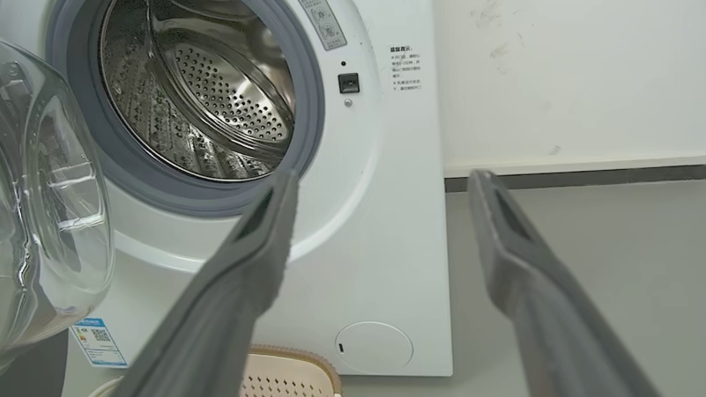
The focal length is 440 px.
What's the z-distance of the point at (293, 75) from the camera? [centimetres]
Close to 47.7 centimetres.
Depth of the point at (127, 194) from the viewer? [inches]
The point at (127, 194) sits about 23.8 inches away.
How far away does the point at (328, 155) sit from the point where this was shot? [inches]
Maybe 20.7 inches.
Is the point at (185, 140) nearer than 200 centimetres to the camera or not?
yes
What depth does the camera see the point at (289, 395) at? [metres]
The point at (289, 395) sits about 0.632 metres away.
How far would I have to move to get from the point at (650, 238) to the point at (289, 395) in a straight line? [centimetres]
Estimated: 79.6 centimetres.
